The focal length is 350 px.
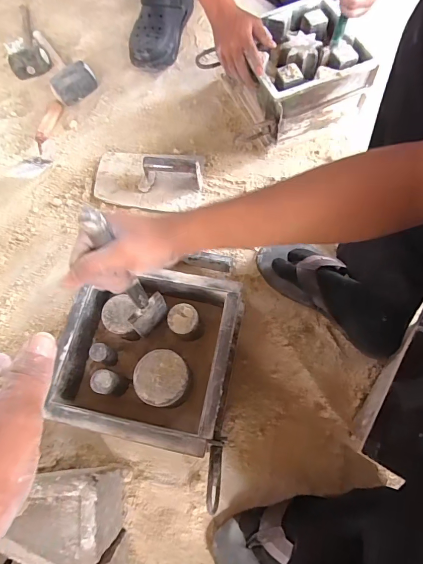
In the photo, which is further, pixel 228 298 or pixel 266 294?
pixel 266 294

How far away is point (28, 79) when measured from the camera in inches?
34.37

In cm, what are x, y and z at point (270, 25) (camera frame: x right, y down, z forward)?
(12.0, -52.0, 71.9)

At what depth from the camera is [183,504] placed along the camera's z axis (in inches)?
20.82

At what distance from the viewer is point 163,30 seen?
31.46 inches

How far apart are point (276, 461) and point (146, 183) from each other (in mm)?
559

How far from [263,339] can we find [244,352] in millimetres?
42

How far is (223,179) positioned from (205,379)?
414 millimetres

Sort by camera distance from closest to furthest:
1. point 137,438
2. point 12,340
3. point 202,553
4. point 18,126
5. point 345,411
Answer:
point 137,438
point 202,553
point 345,411
point 12,340
point 18,126

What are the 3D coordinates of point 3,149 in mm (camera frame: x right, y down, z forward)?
(-470, -299, 802)

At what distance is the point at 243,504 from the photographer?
533 mm

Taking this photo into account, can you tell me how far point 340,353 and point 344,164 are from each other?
1.195 feet

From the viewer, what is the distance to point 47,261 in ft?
2.268

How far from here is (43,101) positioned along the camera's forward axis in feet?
2.869

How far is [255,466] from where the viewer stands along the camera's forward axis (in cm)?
55.1

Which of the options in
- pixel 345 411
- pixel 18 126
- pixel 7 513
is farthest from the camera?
pixel 18 126

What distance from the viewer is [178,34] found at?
830 mm

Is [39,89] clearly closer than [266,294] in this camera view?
No

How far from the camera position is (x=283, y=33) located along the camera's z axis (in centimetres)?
73.5

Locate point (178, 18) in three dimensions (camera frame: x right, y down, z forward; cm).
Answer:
(-7.7, -60.6, 81.5)

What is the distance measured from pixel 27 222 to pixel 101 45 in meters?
0.523

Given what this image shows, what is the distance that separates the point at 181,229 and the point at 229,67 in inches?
21.23

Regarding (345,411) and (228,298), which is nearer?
(228,298)
